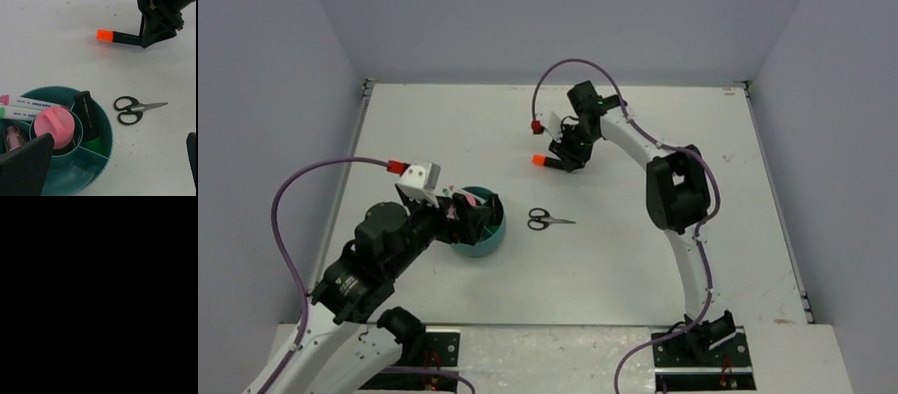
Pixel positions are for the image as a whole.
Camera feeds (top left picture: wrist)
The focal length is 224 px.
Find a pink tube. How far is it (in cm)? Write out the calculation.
Location: (54, 127)
Edges: (39, 113), (72, 138)
Span in pixels = √((72 − 39)² + (138 − 113)²) = 41 px
Actual span ≈ 4.3 cm
Depth = focal length × actual span / span in pixels = 224 × 4.3 / 41 = 23.5 cm
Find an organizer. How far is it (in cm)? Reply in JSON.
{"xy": [108, 144], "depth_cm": 32.0}
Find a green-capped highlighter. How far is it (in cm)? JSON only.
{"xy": [89, 129], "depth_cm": 32.0}
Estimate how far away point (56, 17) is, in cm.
47.6
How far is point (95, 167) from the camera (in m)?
0.34
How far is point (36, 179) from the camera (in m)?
0.12
